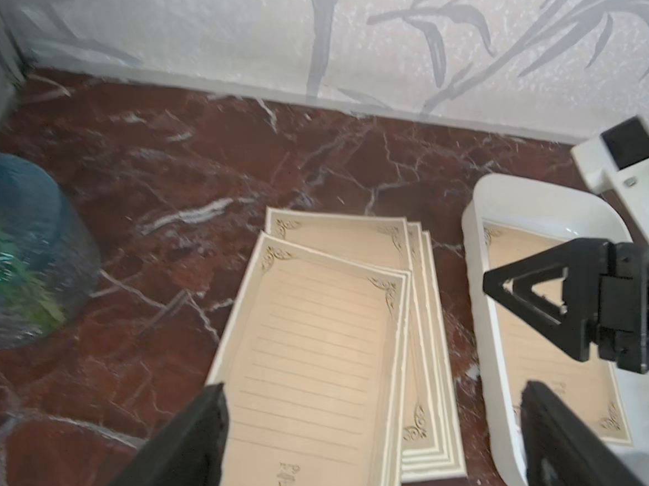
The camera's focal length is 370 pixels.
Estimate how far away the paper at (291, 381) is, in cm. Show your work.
Actual span: about 19.7 cm
Endpoints: (209, 377), (402, 387)
Apparent span = sqrt((402 - 209)^2 + (387 - 377)^2) = 193 px
Depth = focal length * actual span / apparent span = 370 * 19.7 / 193 = 37.8 cm
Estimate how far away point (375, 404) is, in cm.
38.8
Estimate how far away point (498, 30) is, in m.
0.561
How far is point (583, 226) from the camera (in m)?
0.562
